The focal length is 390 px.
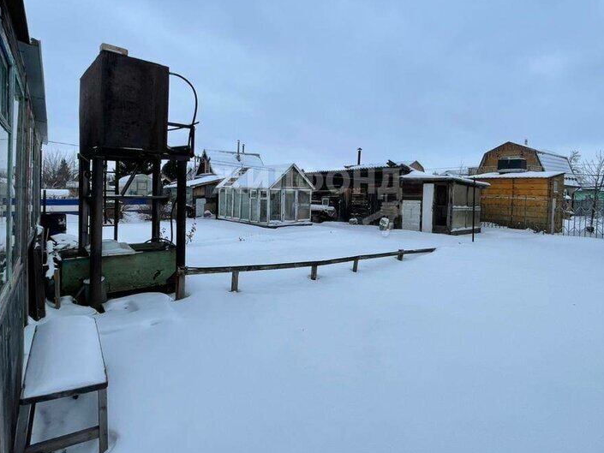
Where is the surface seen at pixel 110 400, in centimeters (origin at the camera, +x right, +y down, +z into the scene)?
(-169, 154, 346)

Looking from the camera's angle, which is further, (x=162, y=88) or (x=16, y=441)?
(x=162, y=88)

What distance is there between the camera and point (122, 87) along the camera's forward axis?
553 centimetres

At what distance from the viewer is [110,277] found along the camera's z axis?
19.5ft

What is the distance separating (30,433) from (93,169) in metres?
3.90

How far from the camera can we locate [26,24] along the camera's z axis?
9.07 ft

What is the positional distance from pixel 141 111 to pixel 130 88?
0.33m

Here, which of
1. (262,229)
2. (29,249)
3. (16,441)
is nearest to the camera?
(16,441)

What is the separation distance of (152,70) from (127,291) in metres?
3.35

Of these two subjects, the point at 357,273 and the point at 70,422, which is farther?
the point at 357,273

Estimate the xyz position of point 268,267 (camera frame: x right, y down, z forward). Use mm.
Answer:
(-630, 778, 7392)

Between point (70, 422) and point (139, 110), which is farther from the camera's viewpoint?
point (139, 110)

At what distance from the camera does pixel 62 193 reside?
64.9 ft

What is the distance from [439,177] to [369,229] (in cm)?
458

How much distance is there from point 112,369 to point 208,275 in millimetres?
4219

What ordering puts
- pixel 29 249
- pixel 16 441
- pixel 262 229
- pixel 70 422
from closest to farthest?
pixel 16 441 → pixel 70 422 → pixel 29 249 → pixel 262 229

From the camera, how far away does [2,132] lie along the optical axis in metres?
2.75

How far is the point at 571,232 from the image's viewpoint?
71.0 ft

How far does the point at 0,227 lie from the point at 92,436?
1.61 metres

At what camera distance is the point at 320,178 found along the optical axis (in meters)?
26.1

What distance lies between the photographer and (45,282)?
18.7ft

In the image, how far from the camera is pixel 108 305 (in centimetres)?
571

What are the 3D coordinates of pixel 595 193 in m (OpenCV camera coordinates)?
(17.20, -1.95, 22.81)
